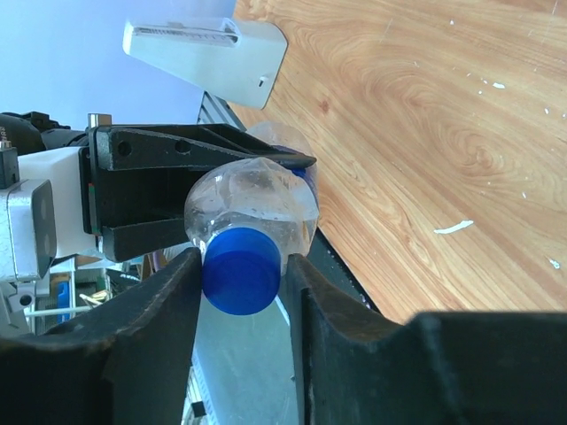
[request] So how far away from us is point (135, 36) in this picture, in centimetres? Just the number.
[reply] 44.1
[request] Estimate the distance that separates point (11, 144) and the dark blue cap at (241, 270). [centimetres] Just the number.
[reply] 18.3
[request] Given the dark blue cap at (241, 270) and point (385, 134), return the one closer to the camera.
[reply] dark blue cap at (241, 270)
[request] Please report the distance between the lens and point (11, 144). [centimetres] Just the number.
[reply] 21.9
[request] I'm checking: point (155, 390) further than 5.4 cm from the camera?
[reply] yes
